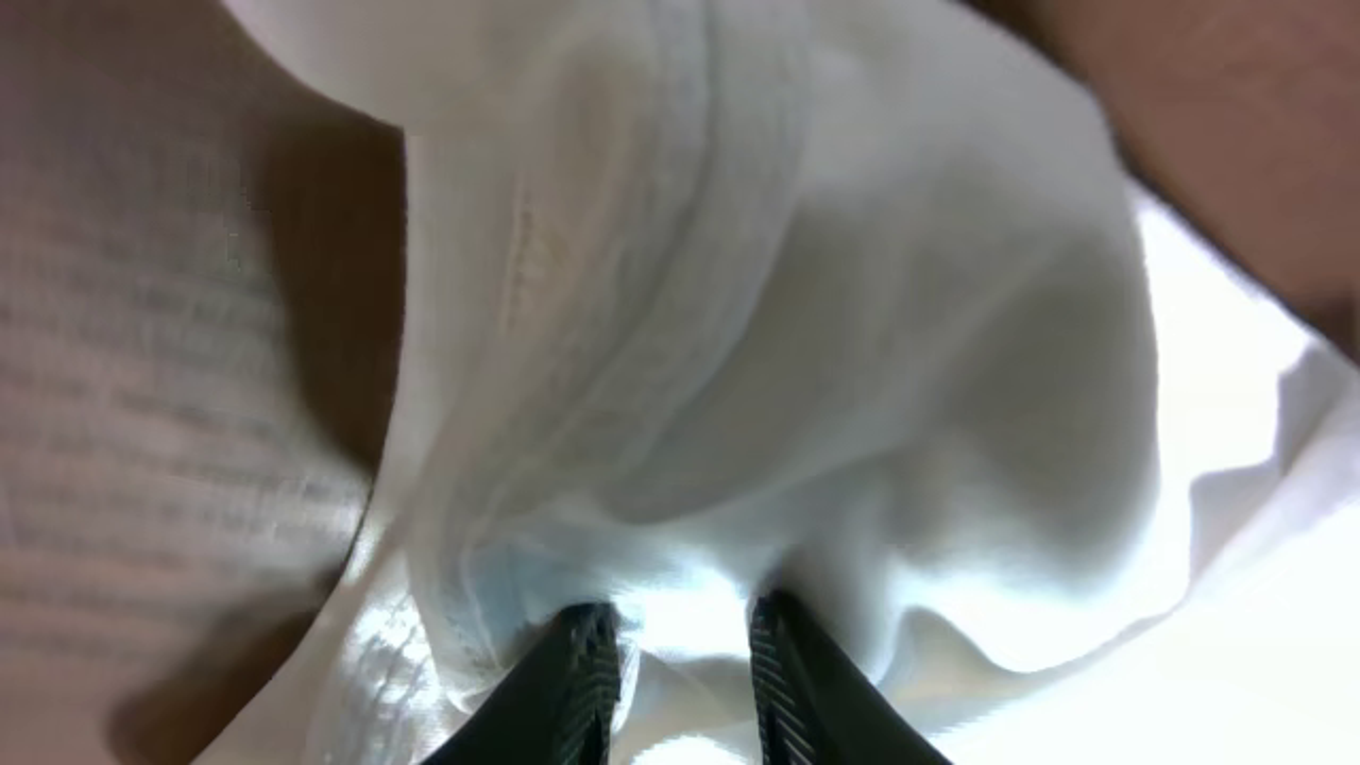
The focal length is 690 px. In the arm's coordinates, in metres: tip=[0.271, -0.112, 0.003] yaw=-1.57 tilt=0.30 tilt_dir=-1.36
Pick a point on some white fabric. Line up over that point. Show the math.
White fabric: at (687, 438)
Going straight down, the gripper lands at: (676, 628)
Offset right in the picture ≈ 0.001 m
Offset up in the picture ≈ 0.029 m
Picture right, in the arm's axes = (cos(yaw), sin(yaw)) = (cos(-1.57), sin(-1.57)) = (0.001, -1.000)
Picture up, in the arm's axes = (-sin(yaw), cos(yaw)) = (1.000, 0.001)
Move = offset right · picture right + offset up · picture up = 0.001 · (0.001, -1.000) + 0.029 · (1.000, 0.001) = (0.029, -0.001) m
Target = tip + move = (0.271, -0.112) + (0.029, -0.001) = (0.300, -0.113) m
Distance to move = √(0.029² + (-0.001)²) = 0.029 m
Lined up to begin with (within 0.02 m)? 0.029 ≥ 0.02, so no
